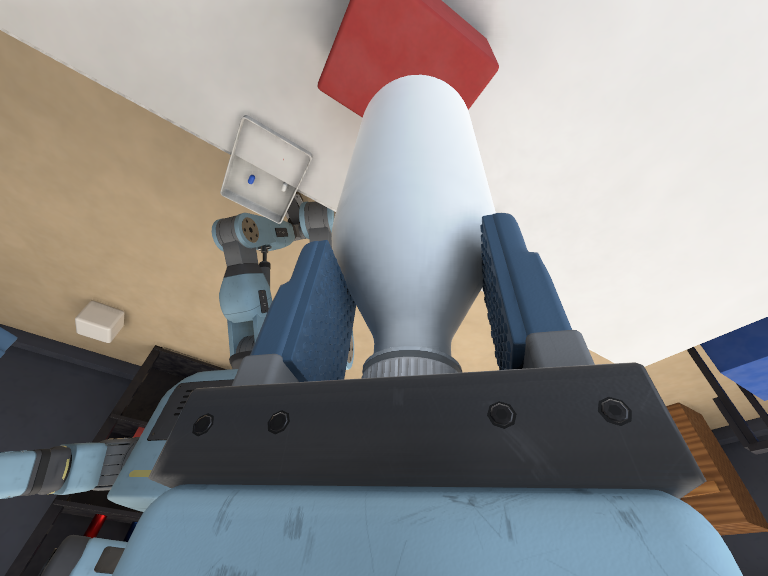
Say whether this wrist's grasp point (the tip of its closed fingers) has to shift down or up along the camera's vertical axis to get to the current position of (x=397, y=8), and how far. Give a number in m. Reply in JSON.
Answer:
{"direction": "up", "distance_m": 0.291}

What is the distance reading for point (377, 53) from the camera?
38.9 centimetres

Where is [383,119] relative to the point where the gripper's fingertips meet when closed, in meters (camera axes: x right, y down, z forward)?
(-0.011, -0.075, 0.034)

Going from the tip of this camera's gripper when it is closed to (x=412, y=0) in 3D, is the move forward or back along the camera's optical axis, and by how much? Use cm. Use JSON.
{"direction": "forward", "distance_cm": 22.0}

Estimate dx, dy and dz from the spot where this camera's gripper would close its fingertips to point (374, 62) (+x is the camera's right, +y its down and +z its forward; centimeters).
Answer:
(-2.2, -25.9, 26.5)

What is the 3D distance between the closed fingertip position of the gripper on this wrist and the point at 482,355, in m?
2.570

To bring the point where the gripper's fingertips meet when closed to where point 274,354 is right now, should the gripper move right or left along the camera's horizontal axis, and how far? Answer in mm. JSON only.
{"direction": "left", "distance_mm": 39}

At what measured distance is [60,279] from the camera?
7.323ft

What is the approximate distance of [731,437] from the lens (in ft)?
9.934

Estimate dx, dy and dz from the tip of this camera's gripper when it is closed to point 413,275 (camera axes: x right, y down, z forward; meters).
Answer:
(-0.001, 0.004, -0.021)

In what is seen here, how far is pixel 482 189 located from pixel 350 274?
0.062 metres

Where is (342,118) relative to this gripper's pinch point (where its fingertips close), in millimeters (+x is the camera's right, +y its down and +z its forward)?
(-80, -278, 432)

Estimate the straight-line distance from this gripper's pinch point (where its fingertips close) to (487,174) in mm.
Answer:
556

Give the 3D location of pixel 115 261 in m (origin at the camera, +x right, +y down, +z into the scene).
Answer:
(-1.670, -0.165, 2.073)

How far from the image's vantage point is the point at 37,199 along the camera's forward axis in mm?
1774

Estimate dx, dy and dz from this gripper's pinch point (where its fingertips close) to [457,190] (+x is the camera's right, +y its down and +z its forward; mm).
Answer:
(16, -27, -10)

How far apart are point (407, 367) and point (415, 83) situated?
0.168 metres

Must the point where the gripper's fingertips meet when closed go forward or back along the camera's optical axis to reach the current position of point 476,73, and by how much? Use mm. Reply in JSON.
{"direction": "forward", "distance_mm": 263}

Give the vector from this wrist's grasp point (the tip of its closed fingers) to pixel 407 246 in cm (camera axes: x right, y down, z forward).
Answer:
(-0.2, -0.6, -1.8)

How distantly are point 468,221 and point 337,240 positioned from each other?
52 mm
